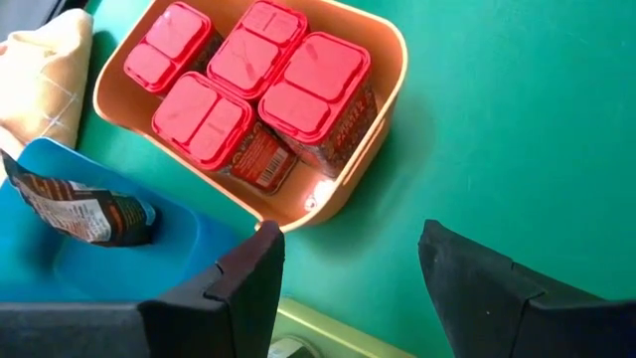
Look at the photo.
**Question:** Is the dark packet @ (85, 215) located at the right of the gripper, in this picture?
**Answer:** No.

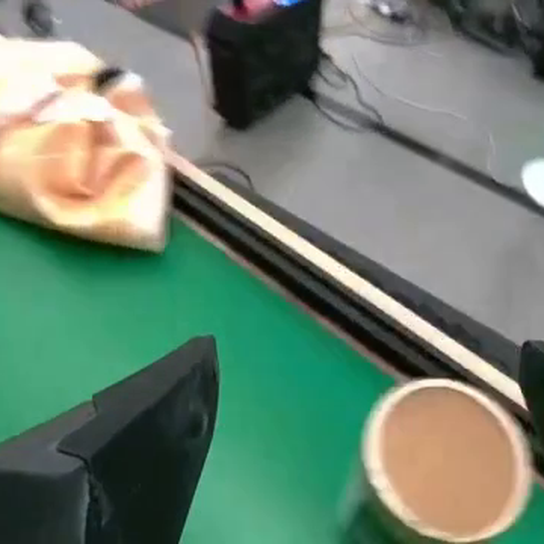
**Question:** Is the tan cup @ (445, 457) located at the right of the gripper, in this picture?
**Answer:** Yes.

